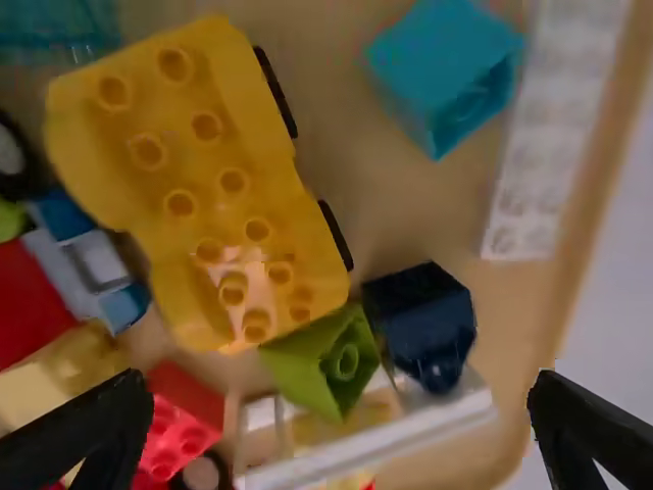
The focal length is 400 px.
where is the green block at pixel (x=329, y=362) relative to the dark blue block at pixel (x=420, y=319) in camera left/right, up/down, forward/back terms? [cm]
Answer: 3.2 left, 1.7 down, 0.7 forward
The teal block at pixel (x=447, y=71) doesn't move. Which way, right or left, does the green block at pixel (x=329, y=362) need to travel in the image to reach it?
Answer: right
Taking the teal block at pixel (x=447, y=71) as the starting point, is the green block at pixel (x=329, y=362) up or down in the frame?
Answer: down
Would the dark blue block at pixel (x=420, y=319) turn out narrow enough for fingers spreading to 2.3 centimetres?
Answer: no
